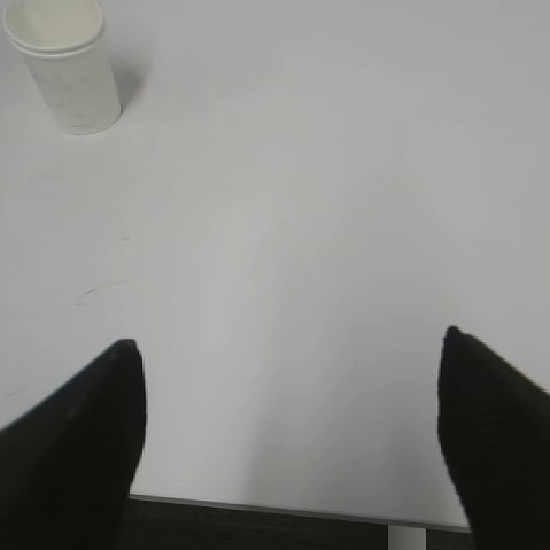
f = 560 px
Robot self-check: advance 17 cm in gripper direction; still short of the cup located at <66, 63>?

Yep.

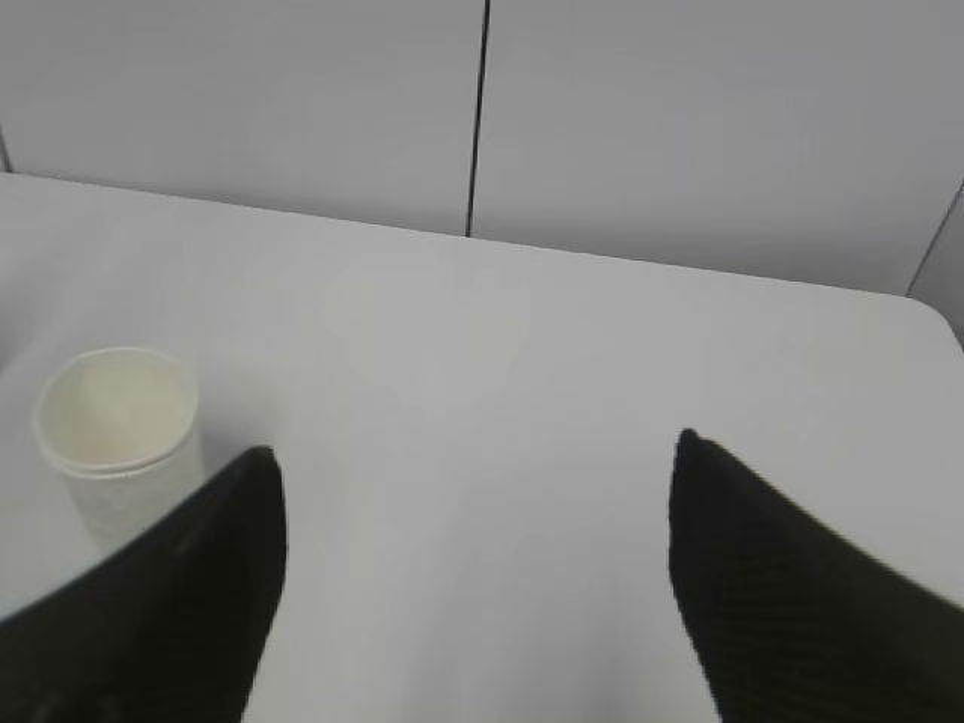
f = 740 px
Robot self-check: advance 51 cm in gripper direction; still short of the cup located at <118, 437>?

Nope.

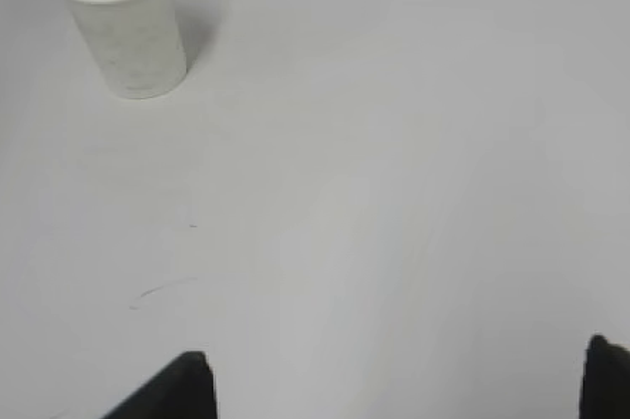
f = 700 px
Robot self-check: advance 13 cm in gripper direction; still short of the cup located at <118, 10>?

Yep.

